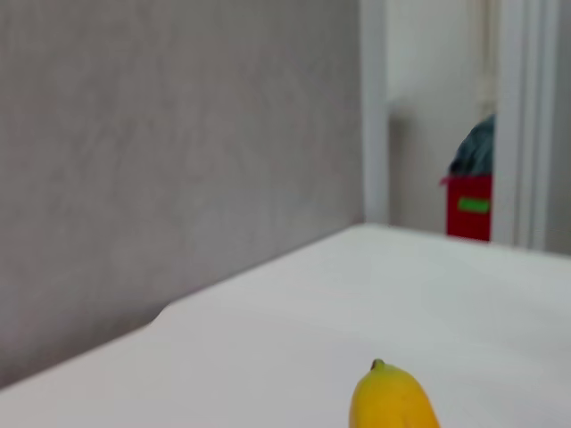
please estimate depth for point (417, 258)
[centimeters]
65.6 cm
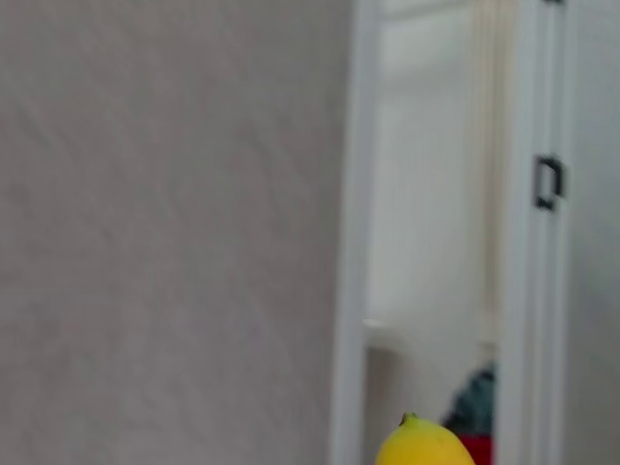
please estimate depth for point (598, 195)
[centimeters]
114.1 cm
